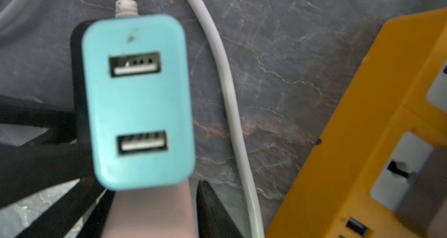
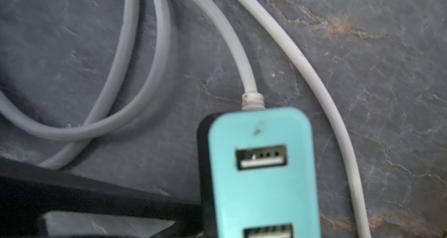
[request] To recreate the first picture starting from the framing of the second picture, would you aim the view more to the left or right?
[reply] right
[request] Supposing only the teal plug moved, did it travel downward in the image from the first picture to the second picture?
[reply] yes
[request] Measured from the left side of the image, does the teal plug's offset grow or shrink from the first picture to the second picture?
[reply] grow
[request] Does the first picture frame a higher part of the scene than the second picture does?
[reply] no
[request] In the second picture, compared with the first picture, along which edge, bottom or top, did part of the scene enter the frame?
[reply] top
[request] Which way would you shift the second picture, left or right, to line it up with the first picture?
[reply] left
